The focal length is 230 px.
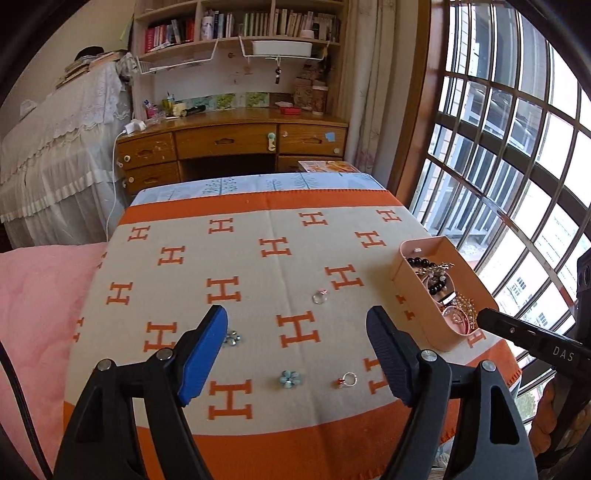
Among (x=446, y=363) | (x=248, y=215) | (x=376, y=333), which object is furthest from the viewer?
(x=248, y=215)

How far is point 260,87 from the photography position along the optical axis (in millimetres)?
1195

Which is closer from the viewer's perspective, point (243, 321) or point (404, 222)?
point (243, 321)

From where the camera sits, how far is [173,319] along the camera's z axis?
255 millimetres

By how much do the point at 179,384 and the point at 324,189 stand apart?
0.52 meters

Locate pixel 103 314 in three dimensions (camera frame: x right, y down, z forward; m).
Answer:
(-0.282, 0.094, 0.237)

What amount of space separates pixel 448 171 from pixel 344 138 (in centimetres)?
53.6

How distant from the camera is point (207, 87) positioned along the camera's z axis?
44.09 inches

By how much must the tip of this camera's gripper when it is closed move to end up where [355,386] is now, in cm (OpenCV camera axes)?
(6.7, 11.3, 7.9)

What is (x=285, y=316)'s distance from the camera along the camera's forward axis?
0.27 meters

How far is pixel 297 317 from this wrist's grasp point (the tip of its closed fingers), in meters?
0.15

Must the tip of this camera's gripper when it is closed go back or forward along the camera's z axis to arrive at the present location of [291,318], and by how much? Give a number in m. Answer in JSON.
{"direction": "forward", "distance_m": 0.142}

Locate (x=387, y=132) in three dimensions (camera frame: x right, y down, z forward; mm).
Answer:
(441, -561, 903)

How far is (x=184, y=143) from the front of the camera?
905 mm

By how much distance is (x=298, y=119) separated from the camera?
3.063ft

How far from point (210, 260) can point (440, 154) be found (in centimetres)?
93.4

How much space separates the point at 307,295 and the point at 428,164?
2.897 feet

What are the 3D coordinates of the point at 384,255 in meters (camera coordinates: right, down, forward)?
(0.155, 0.009, 0.369)

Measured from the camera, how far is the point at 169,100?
1.05 m

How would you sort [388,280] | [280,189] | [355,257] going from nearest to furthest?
[388,280] < [355,257] < [280,189]

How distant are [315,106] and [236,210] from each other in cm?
98.0

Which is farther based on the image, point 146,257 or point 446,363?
point 146,257

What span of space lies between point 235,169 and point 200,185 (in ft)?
2.02

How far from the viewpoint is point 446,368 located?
0.06 m

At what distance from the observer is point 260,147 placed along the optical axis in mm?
987

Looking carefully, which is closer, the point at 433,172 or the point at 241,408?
the point at 241,408

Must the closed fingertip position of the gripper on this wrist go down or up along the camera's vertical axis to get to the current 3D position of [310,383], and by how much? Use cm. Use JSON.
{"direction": "down", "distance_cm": 10.7}
